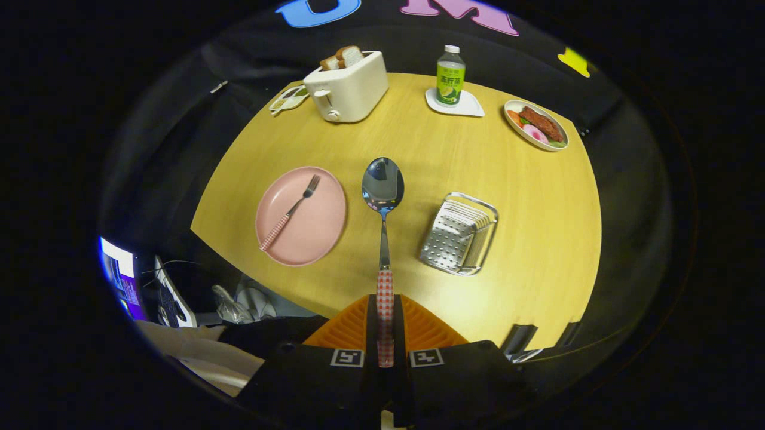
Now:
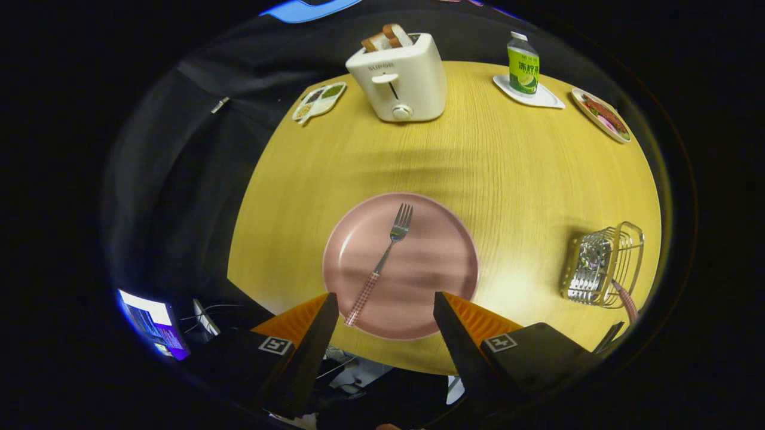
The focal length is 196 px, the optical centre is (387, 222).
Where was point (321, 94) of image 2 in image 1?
[296, 92]
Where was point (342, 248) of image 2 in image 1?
[272, 200]
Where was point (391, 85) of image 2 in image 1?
[327, 97]
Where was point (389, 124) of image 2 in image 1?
[328, 123]
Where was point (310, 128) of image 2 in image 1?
[278, 119]
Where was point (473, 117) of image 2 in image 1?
[388, 122]
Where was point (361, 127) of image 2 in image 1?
[311, 123]
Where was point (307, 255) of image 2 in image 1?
[251, 208]
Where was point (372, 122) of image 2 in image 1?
[319, 119]
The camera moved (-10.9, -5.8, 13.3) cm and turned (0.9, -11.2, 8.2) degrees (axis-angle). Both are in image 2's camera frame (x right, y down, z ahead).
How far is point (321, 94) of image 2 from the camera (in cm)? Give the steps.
Same point in image 1: (296, 92)
Lens distortion: too large to triangulate
Depth: about 44.8 cm
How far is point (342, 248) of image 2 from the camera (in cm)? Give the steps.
Same point in image 1: (272, 200)
Lens distortion: too large to triangulate
Depth: about 27.5 cm
